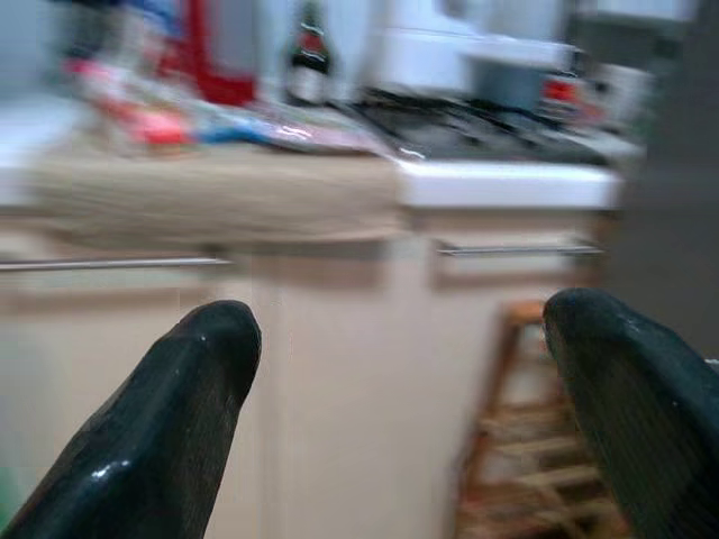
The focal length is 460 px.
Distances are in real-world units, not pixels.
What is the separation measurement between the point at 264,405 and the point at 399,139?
14.57 inches

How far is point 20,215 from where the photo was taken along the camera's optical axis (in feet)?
1.281

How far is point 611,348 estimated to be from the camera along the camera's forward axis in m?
0.076

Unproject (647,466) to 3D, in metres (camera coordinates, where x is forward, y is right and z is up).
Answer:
(0.068, 0.042, -0.029)

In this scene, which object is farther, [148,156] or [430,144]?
[430,144]

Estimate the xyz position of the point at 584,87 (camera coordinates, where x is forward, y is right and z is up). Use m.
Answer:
(0.888, 0.428, 0.352)

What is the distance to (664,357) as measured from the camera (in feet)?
0.227

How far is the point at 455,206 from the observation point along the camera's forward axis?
1.684 feet

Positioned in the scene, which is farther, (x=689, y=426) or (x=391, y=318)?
(x=391, y=318)

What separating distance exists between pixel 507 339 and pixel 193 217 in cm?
40.4

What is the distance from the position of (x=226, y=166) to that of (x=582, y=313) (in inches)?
14.92

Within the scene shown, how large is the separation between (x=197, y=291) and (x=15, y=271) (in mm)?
160

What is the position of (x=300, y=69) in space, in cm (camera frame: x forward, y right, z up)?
(79.0, -11.1, 34.4)

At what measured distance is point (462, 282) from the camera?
57.0 cm

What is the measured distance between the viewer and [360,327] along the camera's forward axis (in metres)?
0.563

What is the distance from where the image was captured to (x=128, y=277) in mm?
453

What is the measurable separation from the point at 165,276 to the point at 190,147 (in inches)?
5.15

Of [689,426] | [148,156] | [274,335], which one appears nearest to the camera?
[689,426]

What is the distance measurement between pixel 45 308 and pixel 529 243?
54.0 cm

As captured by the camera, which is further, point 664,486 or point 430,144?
point 430,144

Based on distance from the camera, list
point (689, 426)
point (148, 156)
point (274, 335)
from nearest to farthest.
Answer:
point (689, 426), point (148, 156), point (274, 335)

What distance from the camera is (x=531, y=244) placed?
1.882ft

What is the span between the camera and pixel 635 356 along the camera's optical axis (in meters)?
0.071
